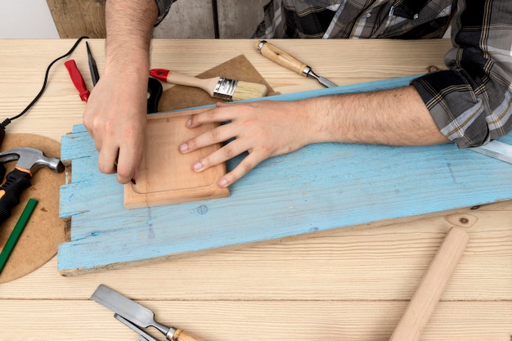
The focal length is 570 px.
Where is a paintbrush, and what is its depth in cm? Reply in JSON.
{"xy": [213, 85], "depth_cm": 88.9}
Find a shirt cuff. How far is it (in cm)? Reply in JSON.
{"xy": [454, 107], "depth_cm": 79.7}
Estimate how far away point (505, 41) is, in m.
0.781
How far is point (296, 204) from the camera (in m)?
0.775
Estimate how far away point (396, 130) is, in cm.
82.5
